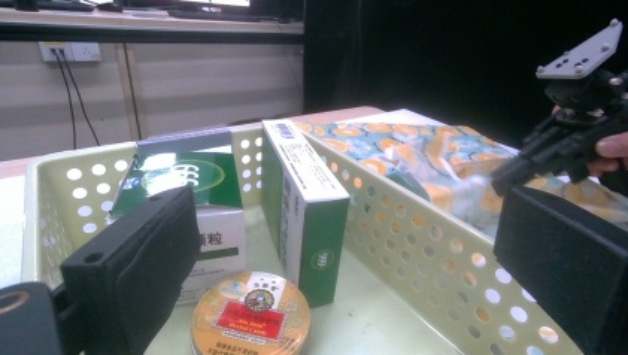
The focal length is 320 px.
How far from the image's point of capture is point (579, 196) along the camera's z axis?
353 millimetres

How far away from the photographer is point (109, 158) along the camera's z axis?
0.801ft

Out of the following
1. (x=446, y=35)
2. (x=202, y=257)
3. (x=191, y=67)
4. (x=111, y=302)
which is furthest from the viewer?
(x=191, y=67)

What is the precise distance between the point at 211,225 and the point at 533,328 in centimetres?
18.8

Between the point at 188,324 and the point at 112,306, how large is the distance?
174 mm

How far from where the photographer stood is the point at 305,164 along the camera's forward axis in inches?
8.85

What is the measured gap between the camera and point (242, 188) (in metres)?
0.326

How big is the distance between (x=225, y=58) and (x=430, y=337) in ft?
5.260

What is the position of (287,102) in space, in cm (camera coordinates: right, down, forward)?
(-16.1, -44.9, 193.4)

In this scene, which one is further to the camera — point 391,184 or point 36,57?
point 36,57

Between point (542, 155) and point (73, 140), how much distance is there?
1519 millimetres

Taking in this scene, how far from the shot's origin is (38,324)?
0.163ft

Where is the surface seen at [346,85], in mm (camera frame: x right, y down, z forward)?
(152, -426, 1504)

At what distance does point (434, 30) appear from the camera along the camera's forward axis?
1069mm

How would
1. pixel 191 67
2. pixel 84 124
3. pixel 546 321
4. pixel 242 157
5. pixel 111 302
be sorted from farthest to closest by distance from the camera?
pixel 191 67 > pixel 84 124 > pixel 242 157 > pixel 546 321 > pixel 111 302

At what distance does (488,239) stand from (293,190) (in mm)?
120

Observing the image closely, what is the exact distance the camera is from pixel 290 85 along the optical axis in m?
1.898

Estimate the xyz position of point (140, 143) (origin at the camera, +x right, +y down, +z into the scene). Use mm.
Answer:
(-138, -27, 257)

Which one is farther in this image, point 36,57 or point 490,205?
point 36,57

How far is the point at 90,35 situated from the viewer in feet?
2.934

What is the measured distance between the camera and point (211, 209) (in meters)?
0.197

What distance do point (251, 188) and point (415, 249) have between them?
17.5 centimetres

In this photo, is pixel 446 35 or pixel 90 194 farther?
pixel 446 35
